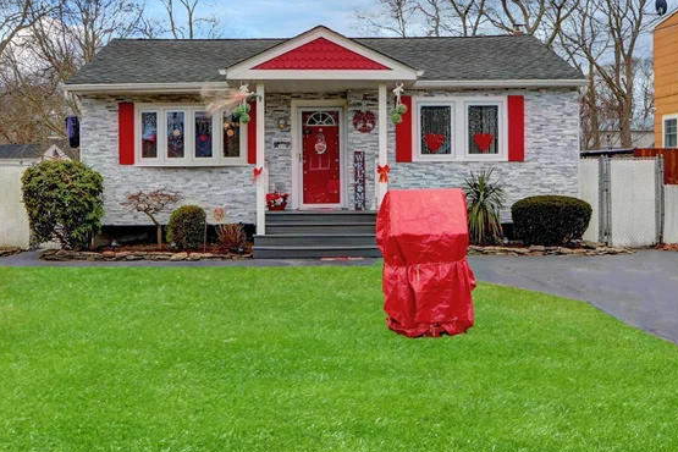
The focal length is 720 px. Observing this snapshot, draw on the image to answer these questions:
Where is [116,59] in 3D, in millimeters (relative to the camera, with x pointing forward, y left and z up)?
(15215, 4755, 3566)

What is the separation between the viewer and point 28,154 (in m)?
42.6

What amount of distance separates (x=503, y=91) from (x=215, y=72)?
5.82 metres

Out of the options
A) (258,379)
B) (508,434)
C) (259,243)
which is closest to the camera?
(508,434)

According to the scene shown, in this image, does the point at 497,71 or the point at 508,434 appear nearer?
the point at 508,434

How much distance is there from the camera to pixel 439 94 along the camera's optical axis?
1445 cm

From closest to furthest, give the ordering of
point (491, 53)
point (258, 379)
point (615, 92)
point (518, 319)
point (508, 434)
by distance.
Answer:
point (508, 434), point (258, 379), point (518, 319), point (491, 53), point (615, 92)

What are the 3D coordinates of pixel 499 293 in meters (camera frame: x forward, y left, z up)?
(8.87, -1.95, -0.83)

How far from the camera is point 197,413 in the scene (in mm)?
4564

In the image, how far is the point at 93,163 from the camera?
557 inches

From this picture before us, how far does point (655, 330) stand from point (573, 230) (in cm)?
609

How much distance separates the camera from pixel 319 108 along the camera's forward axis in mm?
14746

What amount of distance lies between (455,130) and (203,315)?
8.46 metres

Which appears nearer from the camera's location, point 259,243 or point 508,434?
point 508,434

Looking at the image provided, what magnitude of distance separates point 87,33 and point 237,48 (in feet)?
40.0

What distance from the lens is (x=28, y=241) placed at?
1386 centimetres

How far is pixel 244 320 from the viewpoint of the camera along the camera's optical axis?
7244 mm

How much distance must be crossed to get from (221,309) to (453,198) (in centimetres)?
279

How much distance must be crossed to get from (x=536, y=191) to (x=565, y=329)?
7.94 meters

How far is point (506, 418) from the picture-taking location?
4.56 m

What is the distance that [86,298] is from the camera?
8214mm

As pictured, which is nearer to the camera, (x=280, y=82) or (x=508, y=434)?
(x=508, y=434)

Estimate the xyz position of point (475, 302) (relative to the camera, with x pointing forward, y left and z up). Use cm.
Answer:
(828, -156, -87)
